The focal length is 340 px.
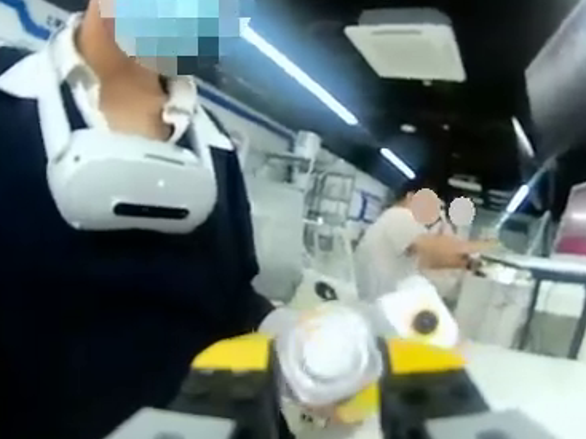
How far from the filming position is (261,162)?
235.34 inches

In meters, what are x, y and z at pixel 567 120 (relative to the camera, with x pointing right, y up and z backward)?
(0.779, 0.271, -0.687)

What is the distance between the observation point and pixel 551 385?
0.35 meters

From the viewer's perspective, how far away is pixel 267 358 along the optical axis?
0.312 feet

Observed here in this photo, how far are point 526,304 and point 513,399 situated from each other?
4.719ft

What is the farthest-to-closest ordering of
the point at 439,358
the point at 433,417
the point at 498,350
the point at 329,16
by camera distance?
the point at 329,16, the point at 498,350, the point at 439,358, the point at 433,417

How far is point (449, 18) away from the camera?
215.7 cm

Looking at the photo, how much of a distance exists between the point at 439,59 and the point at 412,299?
2.97 metres

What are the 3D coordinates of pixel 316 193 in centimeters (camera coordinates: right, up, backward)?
(43.5, 46.7, -609.8)

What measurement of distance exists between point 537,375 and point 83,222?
0.62m

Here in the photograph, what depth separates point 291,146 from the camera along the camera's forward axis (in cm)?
618.7

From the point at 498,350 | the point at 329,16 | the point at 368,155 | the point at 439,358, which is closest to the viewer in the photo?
the point at 439,358

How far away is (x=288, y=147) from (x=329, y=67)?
249.2 centimetres

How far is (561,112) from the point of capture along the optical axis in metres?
0.71

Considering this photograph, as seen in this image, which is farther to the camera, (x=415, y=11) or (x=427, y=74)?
(x=427, y=74)

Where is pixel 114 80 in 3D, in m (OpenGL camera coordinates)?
(-0.185, 0.135, -0.284)

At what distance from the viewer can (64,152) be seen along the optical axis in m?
0.20

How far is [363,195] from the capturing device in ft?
20.76

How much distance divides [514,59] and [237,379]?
3340 mm

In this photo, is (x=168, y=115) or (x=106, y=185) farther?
(x=168, y=115)

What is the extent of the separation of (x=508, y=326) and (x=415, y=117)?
365.0cm

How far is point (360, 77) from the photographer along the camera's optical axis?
381.3cm

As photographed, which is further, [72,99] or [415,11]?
[415,11]
